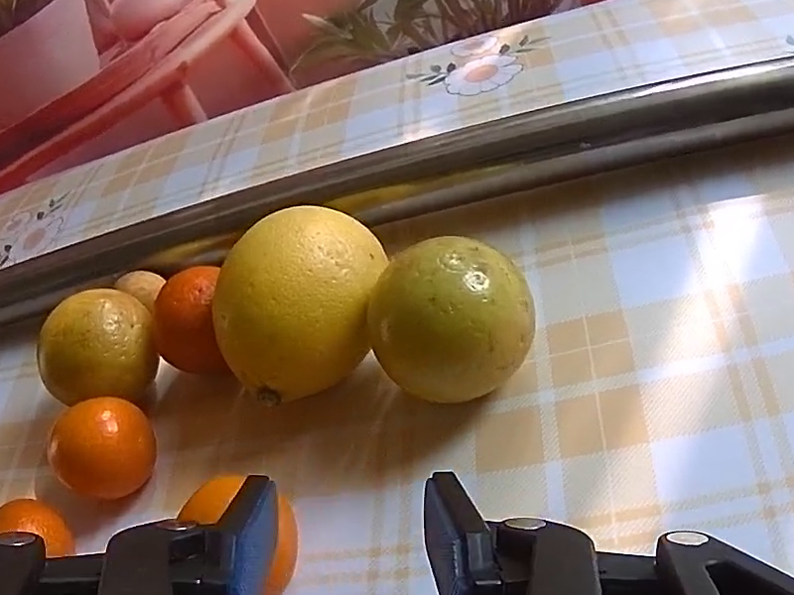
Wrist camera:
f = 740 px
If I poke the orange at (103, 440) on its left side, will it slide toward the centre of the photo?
Yes
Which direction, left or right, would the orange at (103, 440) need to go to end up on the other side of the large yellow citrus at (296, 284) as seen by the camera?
Right
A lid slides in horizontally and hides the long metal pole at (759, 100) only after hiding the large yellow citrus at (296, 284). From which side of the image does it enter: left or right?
Left
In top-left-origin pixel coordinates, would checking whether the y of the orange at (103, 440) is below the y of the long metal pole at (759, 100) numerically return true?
No
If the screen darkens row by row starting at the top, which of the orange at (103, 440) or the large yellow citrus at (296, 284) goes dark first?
The large yellow citrus
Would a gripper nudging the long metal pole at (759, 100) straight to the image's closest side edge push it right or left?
Right
